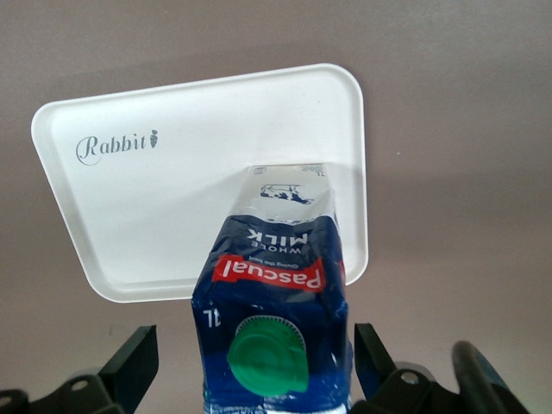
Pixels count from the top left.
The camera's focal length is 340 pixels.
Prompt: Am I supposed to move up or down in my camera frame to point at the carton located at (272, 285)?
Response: Go up.

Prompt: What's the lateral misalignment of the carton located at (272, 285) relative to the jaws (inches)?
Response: Approximately 0.3 inches right.

